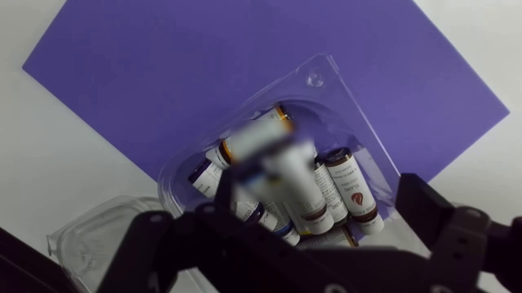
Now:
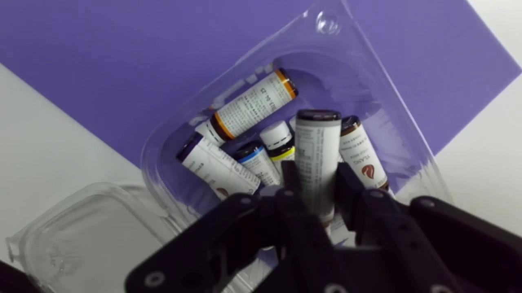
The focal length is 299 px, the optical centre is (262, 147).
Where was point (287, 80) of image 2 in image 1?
[285, 116]
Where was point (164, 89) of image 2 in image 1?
[182, 118]
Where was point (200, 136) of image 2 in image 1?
[209, 162]
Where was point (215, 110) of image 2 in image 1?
[223, 138]
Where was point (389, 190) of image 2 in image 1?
[377, 215]
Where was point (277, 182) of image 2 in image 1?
[274, 203]
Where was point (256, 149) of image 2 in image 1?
[256, 174]
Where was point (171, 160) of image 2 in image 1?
[184, 181]
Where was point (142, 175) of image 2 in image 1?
[158, 192]
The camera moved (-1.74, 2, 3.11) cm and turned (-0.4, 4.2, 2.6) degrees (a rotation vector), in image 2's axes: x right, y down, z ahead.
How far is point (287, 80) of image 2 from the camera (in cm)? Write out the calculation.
In image 1: (285, 116)
Lens distortion: small
Without the rotation = (285, 116) rotated by (0.4, -4.2, -2.6) degrees = (262, 113)
Disparity in y = 113 − 80 = 33 px
Pixels from centre = 113 − 147 = -34 px
Depth = (focal length × move down − pixels from centre × move ahead) ÷ disparity = (299 × 2 − (-34) × 3.11) ÷ 33 = (598 − (-105.74)) ÷ 33 = 703.74 ÷ 33 = 21.3 cm
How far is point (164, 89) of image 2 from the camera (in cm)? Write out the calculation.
In image 1: (182, 118)
Lens distortion: small
Without the rotation = (182, 118) rotated by (0.4, -4.2, -2.6) degrees = (157, 119)
Disparity in y = 119 − 89 = 30 px
Pixels from centre = 119 − 147 = -28 px
Depth = (focal length × move down − pixels from centre × move ahead) ÷ disparity = (299 × 2 − (-28) × 3.11) ÷ 30 = (598 − (-87.08)) ÷ 30 = 685.08 ÷ 30 = 22.8 cm
